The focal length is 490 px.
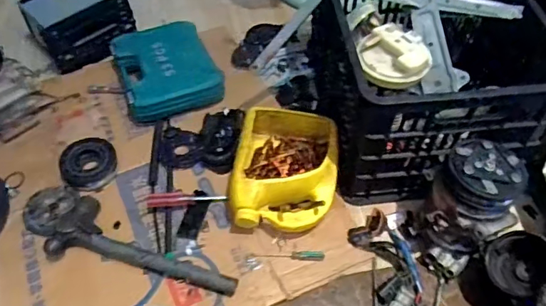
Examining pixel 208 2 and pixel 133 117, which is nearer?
pixel 133 117

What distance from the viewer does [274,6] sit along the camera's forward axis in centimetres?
128.7

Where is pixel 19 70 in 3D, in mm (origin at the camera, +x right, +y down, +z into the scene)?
(-525, -171, 1007)

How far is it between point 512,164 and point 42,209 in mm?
793

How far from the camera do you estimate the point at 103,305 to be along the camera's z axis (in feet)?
2.47

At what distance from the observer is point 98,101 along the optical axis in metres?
1.07

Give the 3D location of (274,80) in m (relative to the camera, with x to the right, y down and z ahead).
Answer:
(0.002, -0.169, 1.133)

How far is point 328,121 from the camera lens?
0.87 m

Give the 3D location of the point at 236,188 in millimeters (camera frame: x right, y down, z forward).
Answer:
(-62, 60, 816)

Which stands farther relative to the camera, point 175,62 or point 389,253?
point 175,62

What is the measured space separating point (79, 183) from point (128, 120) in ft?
0.62

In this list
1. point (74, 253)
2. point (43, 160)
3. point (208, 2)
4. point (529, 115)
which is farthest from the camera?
point (208, 2)

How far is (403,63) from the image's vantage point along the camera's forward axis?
76.4 cm

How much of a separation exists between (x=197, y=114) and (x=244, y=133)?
0.671 feet

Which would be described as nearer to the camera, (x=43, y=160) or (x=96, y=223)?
(x=96, y=223)

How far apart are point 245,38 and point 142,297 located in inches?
25.88

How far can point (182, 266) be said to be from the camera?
0.80m

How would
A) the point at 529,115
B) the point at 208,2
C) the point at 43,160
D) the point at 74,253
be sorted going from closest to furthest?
the point at 529,115 < the point at 74,253 < the point at 43,160 < the point at 208,2

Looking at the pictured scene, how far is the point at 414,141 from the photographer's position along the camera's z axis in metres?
0.79

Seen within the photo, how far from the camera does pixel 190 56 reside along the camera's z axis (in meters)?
1.10

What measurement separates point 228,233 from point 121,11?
2.092ft

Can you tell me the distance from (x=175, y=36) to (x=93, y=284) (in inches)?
24.05

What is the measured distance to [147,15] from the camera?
4.277ft
